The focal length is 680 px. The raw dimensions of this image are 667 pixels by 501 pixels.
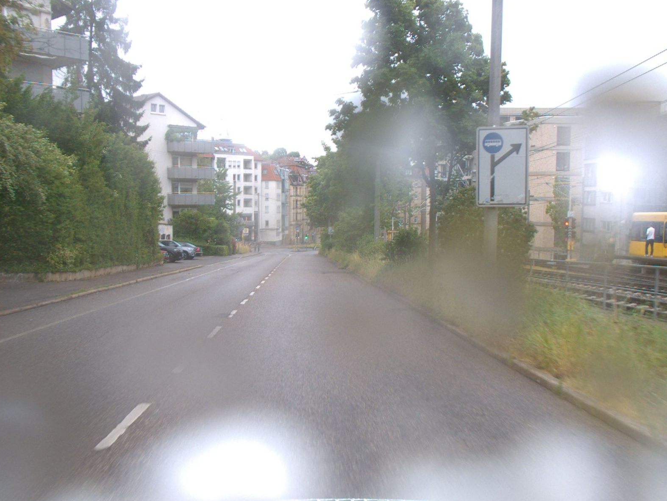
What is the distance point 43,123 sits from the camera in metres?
25.4

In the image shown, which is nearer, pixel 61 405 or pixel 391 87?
pixel 61 405

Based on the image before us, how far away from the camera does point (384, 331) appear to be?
479 inches

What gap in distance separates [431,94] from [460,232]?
639 centimetres

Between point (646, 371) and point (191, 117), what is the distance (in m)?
75.6

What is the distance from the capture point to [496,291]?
12365 mm

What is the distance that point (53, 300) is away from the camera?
17.3m

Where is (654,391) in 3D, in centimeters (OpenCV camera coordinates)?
(301, 126, 649)

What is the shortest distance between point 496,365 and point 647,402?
3.00 metres

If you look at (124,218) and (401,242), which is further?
(124,218)

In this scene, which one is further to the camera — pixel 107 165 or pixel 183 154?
pixel 183 154

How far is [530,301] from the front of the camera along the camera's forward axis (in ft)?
37.6

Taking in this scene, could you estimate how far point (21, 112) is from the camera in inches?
981

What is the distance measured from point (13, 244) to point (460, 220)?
1552 cm

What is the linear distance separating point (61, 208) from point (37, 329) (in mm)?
13043

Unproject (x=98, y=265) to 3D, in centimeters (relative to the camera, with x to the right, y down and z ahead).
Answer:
(-955, 59, 2753)

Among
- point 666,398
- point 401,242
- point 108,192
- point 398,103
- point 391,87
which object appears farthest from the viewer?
point 108,192

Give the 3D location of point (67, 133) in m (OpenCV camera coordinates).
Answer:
(-10.18, -4.28, 25.92)

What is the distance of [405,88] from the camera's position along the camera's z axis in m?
17.9

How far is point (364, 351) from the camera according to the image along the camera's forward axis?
9.79 meters

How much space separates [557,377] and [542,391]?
0.54 m

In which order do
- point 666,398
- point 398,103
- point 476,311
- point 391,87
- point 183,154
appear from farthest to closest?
point 183,154 → point 398,103 → point 391,87 → point 476,311 → point 666,398

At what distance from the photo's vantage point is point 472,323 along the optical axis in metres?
11.4
